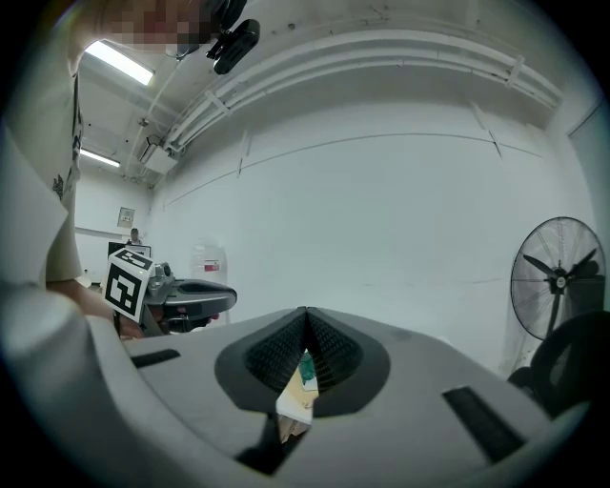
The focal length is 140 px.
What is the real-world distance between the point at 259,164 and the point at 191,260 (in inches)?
48.37

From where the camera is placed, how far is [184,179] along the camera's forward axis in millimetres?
2190

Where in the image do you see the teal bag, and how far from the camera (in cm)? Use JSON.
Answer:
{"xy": [307, 369], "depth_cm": 40.2}

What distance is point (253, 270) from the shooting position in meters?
1.251

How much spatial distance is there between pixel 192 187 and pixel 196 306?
2723 mm

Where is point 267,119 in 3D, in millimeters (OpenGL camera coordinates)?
(-508, 1558, -1508)

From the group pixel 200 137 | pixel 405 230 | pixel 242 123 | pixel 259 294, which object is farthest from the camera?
pixel 200 137

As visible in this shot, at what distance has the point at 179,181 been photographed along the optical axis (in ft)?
7.554

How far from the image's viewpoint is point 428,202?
790mm

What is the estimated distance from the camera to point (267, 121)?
59.03 inches

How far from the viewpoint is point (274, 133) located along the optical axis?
1.407m

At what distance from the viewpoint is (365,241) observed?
3.047ft

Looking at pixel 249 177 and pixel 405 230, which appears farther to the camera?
pixel 249 177

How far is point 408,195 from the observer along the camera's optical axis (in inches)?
33.38

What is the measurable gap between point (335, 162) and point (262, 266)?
1072mm

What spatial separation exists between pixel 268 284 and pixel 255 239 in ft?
1.377

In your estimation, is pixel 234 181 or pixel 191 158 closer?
pixel 234 181

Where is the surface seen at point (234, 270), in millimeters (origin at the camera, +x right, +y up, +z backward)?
(-718, -304, -1339)
